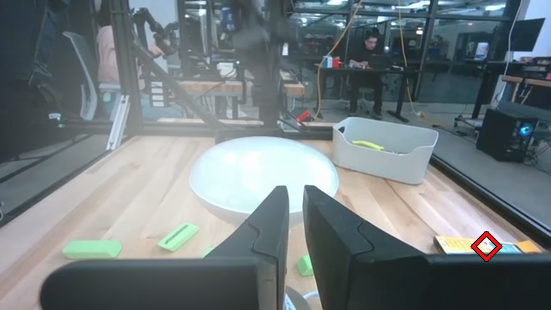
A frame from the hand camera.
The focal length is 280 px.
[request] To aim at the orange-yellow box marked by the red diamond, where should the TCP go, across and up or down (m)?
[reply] right: 0.259 metres, down: 0.179 metres
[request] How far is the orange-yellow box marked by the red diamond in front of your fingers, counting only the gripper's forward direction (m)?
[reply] approximately 0.194 metres
